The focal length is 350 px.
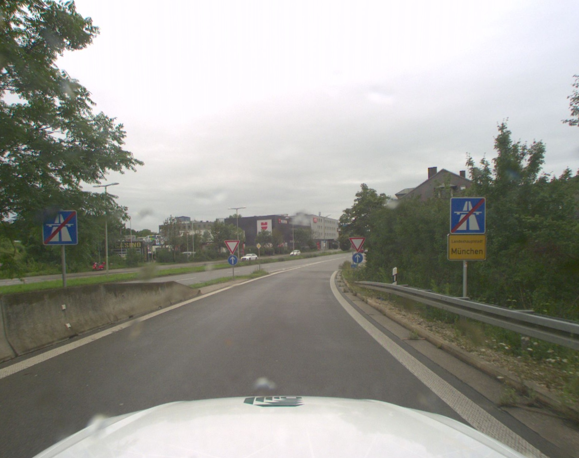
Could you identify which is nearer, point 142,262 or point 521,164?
point 521,164

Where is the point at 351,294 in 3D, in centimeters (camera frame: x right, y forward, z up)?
(269, 1578, -293)

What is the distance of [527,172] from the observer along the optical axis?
10.8m

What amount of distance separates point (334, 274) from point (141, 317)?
24720 millimetres

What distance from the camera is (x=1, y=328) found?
519cm

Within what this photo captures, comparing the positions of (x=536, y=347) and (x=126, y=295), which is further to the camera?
(x=126, y=295)

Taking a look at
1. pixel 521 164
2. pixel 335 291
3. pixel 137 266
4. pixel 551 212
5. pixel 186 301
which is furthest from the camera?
pixel 137 266

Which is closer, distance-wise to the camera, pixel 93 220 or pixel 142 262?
pixel 93 220

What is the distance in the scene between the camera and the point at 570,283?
340 inches

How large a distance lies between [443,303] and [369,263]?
15987mm

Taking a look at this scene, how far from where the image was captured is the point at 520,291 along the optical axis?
9189 mm

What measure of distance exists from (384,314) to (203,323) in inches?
210

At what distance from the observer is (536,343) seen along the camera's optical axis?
556 centimetres

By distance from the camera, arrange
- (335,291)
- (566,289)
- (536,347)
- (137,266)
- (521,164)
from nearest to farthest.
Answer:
(536,347), (566,289), (521,164), (335,291), (137,266)

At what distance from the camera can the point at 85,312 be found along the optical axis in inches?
296

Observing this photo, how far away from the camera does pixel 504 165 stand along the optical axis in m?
10.4

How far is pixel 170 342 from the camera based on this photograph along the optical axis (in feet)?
21.2

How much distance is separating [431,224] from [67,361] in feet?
42.0

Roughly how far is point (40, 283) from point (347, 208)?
23.1 metres

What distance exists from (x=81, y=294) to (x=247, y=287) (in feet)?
40.4

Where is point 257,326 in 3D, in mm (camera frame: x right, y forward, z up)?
(-780, 8171, -2265)

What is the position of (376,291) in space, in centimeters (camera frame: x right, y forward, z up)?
(364, 1518, -264)

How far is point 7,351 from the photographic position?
5.12m
